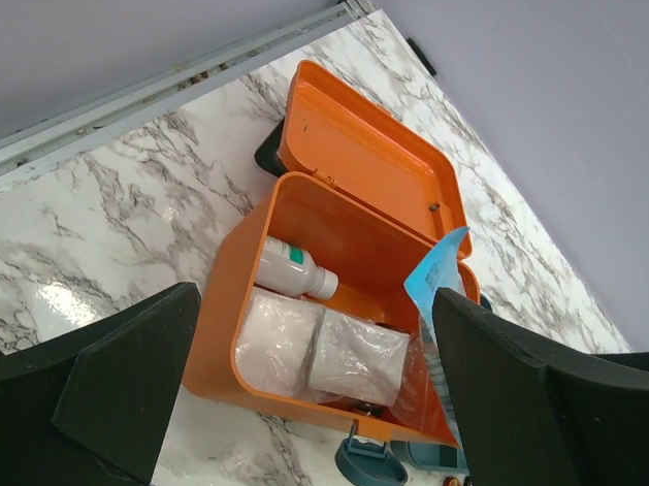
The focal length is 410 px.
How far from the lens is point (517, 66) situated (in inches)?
25.68

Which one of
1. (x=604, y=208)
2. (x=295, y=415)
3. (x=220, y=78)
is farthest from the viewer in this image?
(x=604, y=208)

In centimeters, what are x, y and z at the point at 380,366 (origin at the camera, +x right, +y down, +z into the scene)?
(5.0, 11.0, 35.6)

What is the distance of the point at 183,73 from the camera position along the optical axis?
1.474ft

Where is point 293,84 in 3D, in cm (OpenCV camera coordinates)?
(-2.8, -14.5, 37.1)

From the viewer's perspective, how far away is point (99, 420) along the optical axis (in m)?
0.086

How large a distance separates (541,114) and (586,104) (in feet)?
0.216

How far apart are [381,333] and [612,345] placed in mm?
665

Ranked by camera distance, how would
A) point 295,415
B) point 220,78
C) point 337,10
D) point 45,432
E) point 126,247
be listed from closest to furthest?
point 45,432, point 295,415, point 126,247, point 220,78, point 337,10

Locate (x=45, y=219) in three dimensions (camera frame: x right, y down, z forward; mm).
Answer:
(-210, -18, 305)

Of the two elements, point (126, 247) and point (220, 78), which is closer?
point (126, 247)

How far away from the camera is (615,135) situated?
0.634 metres

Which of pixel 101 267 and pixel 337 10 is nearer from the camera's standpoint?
pixel 101 267

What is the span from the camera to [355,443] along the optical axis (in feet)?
0.838

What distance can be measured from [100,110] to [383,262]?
30.3 centimetres

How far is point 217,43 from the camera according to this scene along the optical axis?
0.491 metres

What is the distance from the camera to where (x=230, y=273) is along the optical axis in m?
0.290

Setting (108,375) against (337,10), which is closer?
(108,375)

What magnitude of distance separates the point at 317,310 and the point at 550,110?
1.851ft

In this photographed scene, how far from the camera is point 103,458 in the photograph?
0.088m

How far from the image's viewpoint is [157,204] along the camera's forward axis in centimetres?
35.7

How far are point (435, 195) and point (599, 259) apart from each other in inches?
20.08

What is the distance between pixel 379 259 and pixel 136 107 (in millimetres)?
279
